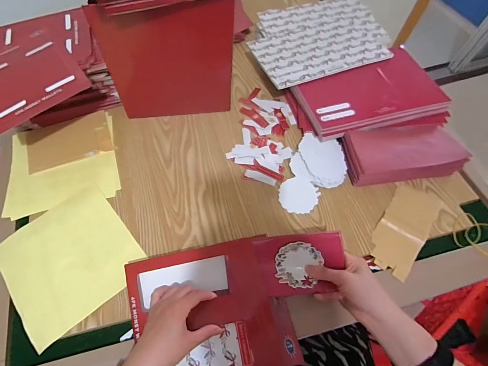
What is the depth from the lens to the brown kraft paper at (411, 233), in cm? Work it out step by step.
Edges: (424, 191), (382, 269)
True size parallel to the image plane ≈ 14.6 cm
Size in the image = √((424 − 382)² + (269 − 191)²) = 89 px
Focal length ≈ 280 px
Depth = focal length × true size ÷ size in the image = 280 × 14.6 ÷ 89 = 45.9 cm
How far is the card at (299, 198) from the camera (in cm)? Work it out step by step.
Edges: (278, 194), (320, 194)
True size parallel to the image plane ≈ 7.6 cm
Size in the image = 320 − 278 = 42 px
Depth = focal length × true size ÷ size in the image = 280 × 7.6 ÷ 42 = 50.7 cm
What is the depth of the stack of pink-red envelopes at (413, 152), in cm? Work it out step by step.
Edges: (347, 169), (470, 154)
True size parallel to the image plane ≈ 22.5 cm
Size in the image = √((470 − 347)² + (169 − 154)²) = 124 px
Depth = focal length × true size ÷ size in the image = 280 × 22.5 ÷ 124 = 50.8 cm
